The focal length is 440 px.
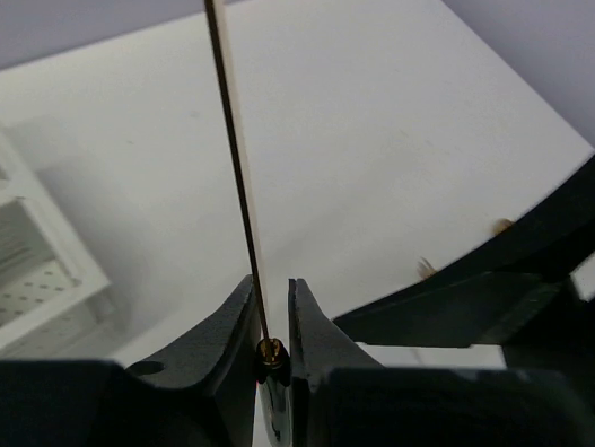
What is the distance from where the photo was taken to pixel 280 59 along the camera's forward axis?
0.60 metres

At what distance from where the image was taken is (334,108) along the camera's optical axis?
58.7 centimetres

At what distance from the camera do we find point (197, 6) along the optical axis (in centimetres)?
59.3

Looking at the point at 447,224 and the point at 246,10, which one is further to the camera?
the point at 246,10

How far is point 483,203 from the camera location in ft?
1.91

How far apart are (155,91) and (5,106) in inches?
6.17

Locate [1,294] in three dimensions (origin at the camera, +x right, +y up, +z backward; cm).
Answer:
(-24.4, -5.8, -35.7)

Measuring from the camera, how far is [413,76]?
66.2cm

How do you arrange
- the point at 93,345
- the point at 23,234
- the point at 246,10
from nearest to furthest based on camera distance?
the point at 23,234, the point at 93,345, the point at 246,10

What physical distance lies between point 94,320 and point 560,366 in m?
0.33

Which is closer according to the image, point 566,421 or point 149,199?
point 566,421

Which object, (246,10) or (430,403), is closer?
(430,403)

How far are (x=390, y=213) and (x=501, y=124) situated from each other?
273mm

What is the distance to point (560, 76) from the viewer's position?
28.52 inches

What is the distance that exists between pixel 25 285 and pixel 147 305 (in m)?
0.10

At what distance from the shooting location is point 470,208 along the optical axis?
573mm

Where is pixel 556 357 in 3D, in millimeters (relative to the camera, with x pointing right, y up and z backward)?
(95, -49, -160)

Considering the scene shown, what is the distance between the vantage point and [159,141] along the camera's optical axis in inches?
19.44

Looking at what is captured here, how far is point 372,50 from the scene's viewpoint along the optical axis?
0.66 m

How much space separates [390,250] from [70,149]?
0.36 m

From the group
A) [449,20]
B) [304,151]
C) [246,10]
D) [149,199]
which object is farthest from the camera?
[449,20]

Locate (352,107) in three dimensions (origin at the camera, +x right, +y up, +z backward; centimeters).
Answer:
(7.4, 15.5, -59.7)
